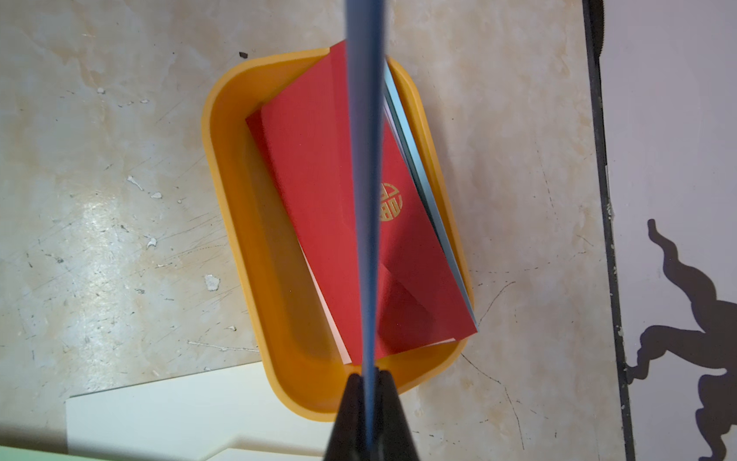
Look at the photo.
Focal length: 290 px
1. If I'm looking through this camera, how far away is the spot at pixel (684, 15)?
31.6cm
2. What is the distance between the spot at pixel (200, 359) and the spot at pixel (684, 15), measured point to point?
58.5cm
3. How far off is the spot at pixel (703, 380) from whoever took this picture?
32.8cm
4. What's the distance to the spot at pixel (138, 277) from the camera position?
23.5cm
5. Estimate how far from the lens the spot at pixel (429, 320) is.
22.6cm
